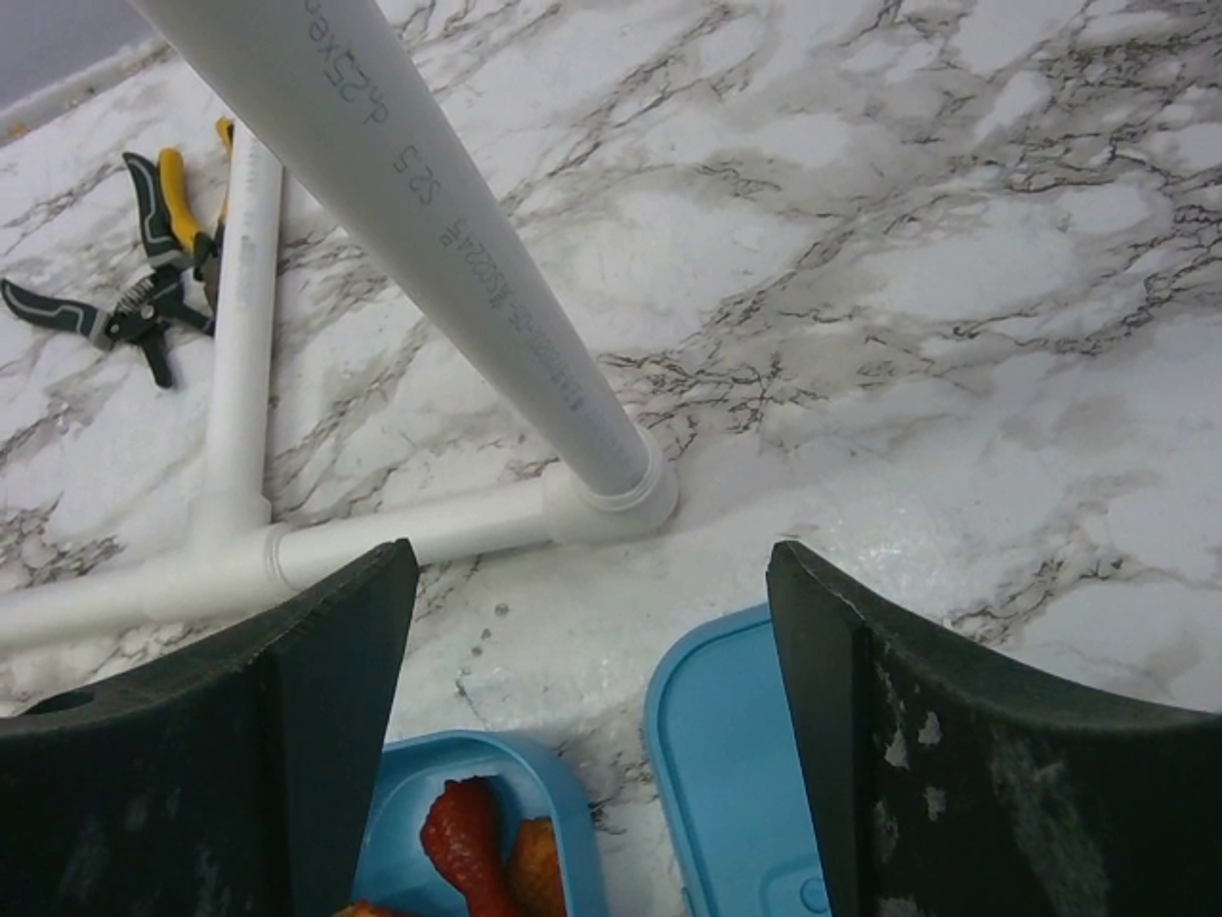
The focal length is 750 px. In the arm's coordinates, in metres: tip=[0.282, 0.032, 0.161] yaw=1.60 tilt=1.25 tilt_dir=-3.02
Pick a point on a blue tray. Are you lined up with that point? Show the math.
Blue tray: pixel (718, 734)
Where the gripper would land if it went straight down: (704, 646)
Offset right in the picture ≈ 0.003 m
Offset up in the picture ≈ -0.030 m
Picture right, in the arm's axes = (cos(yaw), sin(yaw)) = (cos(1.60), sin(1.60)) = (-0.029, 1.000)
Picture up, in the arm's axes = (-sin(yaw), cos(yaw)) = (-1.000, -0.029)
Move = offset right * picture right + offset up * picture up = 0.003 * (-0.029, 1.000) + (-0.030) * (-1.000, -0.029) = (0.030, 0.004) m
Goal = tip + move = (0.282, 0.032) + (0.030, 0.004) = (0.312, 0.036) m
Length of the move = sqrt(0.030^2 + 0.004^2) = 0.030 m
Lined up (within 0.02 m)? 0.030 >= 0.02, so no
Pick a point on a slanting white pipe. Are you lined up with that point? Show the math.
Slanting white pipe: pixel (231, 507)
Where the gripper would land if it went straight down: (704, 646)
Offset right in the picture ≈ -0.198 m
Offset up in the picture ≈ 0.066 m
Picture right, in the arm's axes = (cos(yaw), sin(yaw)) = (cos(1.60), sin(1.60)) = (-0.029, 1.000)
Picture up, in the arm's axes = (-sin(yaw), cos(yaw)) = (-1.000, -0.029)
Move = offset right * picture right + offset up * picture up = -0.198 * (-0.029, 1.000) + 0.066 * (-1.000, -0.029) = (-0.060, -0.200) m
Goal = tip + move = (0.282, 0.032) + (-0.060, -0.200) = (0.222, -0.168) m
Length of the move = sqrt((-0.060)^2 + (-0.200)^2) = 0.209 m
Lined up (within 0.02 m)? 0.209 >= 0.02, so no
